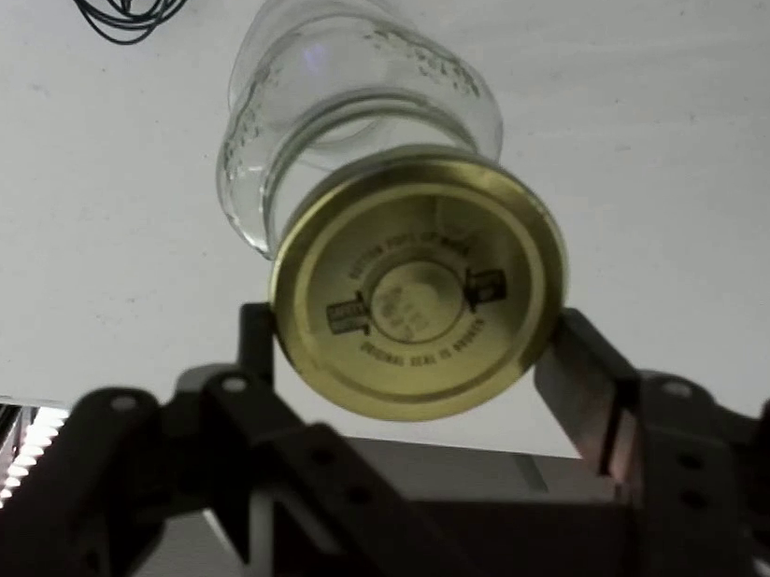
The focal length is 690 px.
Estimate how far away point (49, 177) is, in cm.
34.8
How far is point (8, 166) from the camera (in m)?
0.345
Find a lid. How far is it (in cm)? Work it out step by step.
Location: (420, 270)
Edges: (359, 413), (475, 156)
Span in the image = √((475 − 359)² + (413 − 156)²) = 282 px
Actual span ≈ 6.4 cm
Distance = focal length × actual span ÷ span in the image = 690 × 6.4 ÷ 282 = 15.7 cm
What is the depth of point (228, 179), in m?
0.205
